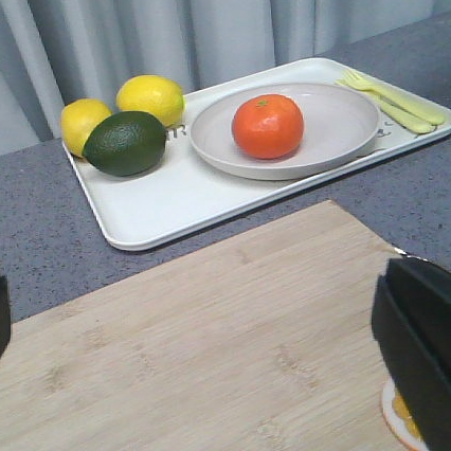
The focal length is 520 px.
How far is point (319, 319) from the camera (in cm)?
33.8
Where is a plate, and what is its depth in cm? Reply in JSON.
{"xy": [342, 118], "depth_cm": 57.9}
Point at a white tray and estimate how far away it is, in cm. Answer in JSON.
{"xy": [147, 210], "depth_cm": 48.7}
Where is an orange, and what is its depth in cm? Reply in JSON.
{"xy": [267, 125], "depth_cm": 49.2}
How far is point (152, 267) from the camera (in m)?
0.42
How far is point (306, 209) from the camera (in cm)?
43.4
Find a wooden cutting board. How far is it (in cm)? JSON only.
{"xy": [236, 345], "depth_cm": 33.0}
